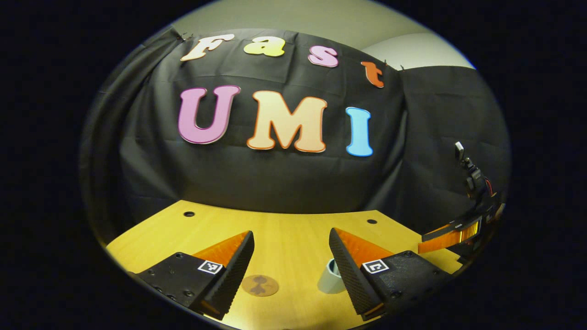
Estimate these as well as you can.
Tell me the distance from the camera to pixel <273, 261>. A rough figure will do.
Approximately 0.33 m

Tell me the distance from the camera to pixel <221, 197>. A rough figure will do.
Approximately 0.65 m

Tell me the distance from the camera to pixel <234, 247>. A rough figure will do.
Approximately 0.10 m

Tell me the distance from the camera to pixel <218, 261>. A rough figure will do.
Approximately 0.07 m

Tell me the distance from the camera to pixel <353, 112>. A rough figure will do.
Approximately 0.72 m

Tell me the distance from the camera to pixel <270, 169>. A rough figure will do.
Approximately 0.67 m

